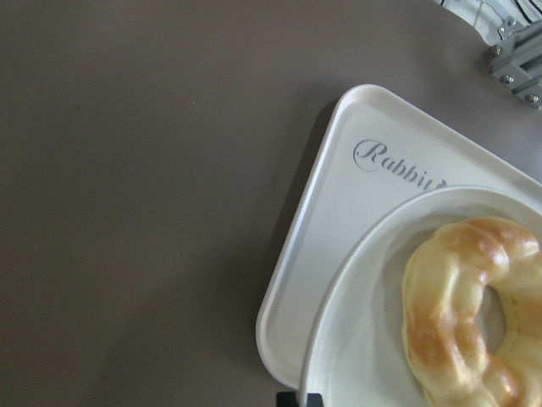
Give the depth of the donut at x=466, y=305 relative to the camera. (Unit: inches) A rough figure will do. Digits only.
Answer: 7
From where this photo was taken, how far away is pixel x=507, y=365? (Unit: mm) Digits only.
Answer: 191
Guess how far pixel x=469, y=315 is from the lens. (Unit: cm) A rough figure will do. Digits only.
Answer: 18
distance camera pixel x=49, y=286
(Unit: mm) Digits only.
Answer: 239
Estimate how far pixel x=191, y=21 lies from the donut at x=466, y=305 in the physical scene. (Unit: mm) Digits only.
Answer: 261
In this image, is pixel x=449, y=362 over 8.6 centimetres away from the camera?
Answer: Yes.
